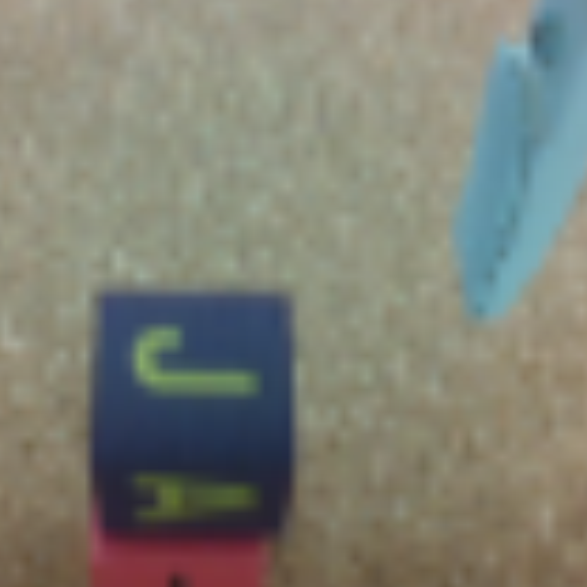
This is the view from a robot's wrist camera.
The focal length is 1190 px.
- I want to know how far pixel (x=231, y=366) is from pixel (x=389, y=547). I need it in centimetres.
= 8.2
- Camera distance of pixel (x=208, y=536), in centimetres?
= 21.9
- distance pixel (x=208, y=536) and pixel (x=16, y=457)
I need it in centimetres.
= 7.5
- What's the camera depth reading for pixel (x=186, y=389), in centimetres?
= 20.4
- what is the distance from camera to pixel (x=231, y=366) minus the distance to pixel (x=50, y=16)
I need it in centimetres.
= -15.7
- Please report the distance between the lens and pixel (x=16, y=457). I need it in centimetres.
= 27.5
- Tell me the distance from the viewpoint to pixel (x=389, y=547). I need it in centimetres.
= 26.7
